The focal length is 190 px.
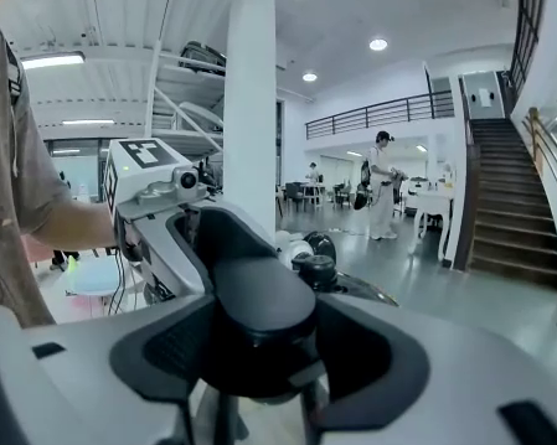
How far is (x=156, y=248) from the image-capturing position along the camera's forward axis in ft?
0.39

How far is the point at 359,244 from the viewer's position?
2618mm

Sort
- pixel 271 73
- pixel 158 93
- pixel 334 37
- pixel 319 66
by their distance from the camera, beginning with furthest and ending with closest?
pixel 319 66
pixel 334 37
pixel 271 73
pixel 158 93

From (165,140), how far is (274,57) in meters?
0.92

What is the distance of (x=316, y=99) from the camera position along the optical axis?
678.5 cm

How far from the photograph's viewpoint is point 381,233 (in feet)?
9.29

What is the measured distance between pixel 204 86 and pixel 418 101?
6.55 meters

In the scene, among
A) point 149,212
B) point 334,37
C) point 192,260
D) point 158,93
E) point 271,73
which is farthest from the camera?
point 334,37

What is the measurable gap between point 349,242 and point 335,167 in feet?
16.53

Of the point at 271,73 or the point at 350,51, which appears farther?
the point at 350,51

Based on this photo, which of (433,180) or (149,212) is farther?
(433,180)

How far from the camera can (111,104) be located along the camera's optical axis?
8.586ft

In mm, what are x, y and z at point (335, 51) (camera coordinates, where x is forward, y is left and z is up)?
(4527, -1978, 5485)

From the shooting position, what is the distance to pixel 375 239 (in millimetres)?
2779

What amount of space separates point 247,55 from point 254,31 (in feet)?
0.66

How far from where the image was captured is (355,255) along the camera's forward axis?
7.316 feet

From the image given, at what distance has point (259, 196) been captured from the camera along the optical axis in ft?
3.47

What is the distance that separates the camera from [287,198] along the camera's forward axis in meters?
5.62

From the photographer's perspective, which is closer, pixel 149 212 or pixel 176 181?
pixel 149 212

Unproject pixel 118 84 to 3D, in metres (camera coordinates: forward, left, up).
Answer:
(2.062, 2.786, 2.348)

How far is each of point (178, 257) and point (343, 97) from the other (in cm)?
802.1

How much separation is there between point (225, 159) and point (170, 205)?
3.207 ft

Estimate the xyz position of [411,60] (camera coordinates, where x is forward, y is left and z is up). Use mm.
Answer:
(4043, -4457, 5082)
